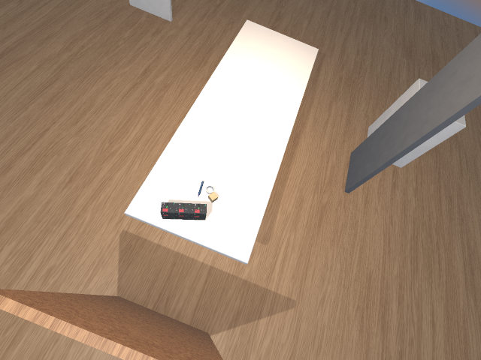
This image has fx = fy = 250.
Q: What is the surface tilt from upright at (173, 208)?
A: 90°
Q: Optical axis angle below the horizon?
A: 62°
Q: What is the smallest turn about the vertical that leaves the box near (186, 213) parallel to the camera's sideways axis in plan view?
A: 1°
